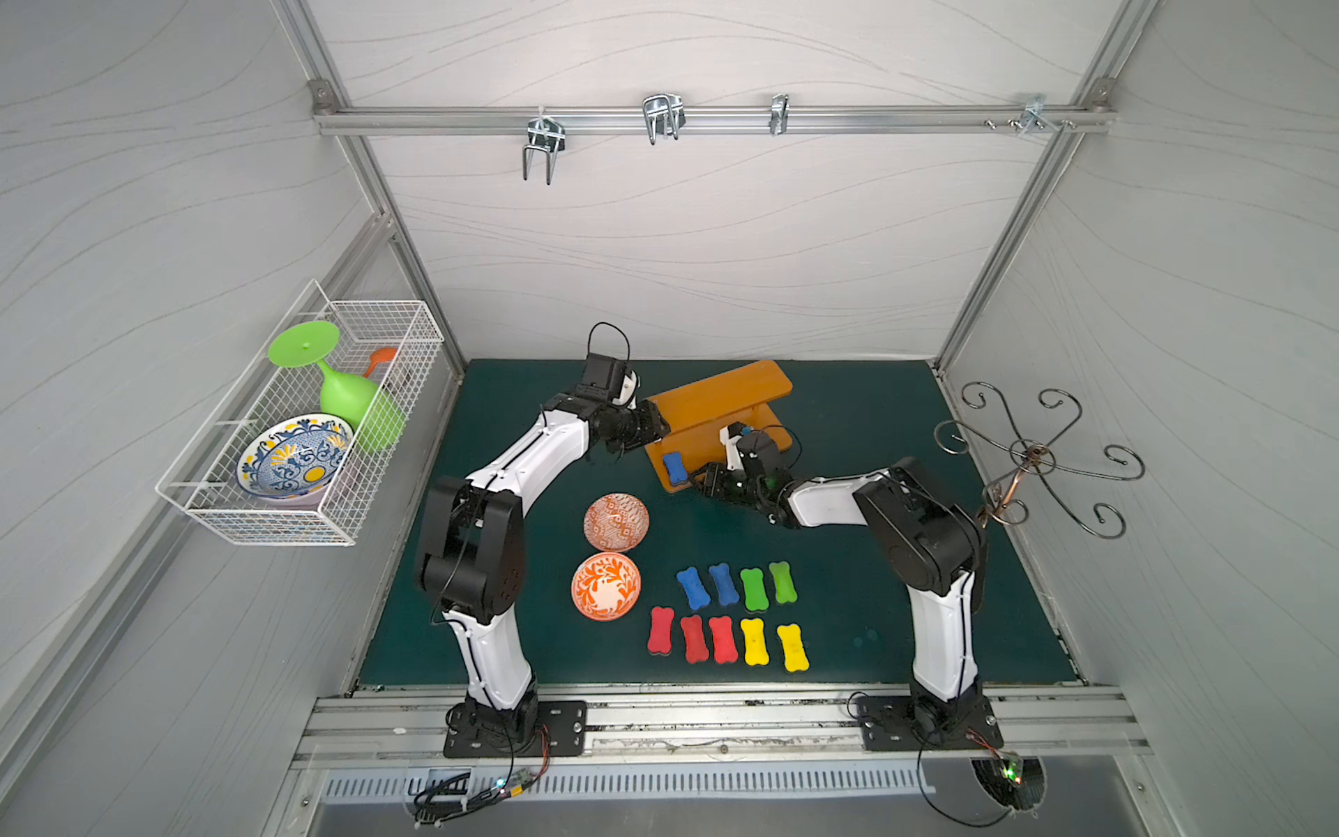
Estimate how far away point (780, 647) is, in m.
0.811
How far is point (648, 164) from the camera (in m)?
0.912
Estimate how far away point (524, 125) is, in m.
0.797
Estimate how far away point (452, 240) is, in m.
1.010
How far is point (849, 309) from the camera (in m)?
1.176
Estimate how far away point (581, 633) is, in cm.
81.8
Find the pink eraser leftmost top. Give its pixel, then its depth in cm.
(660, 640), 82.2 cm
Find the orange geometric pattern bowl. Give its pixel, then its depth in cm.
(614, 522), 95.9 cm
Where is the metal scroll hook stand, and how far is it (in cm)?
(953, 436), 69.0 cm
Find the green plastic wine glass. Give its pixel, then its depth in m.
(358, 406), 0.642 m
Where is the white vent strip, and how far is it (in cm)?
(856, 777), 72.0 cm
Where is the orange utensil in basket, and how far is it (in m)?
(377, 356), 0.792 m
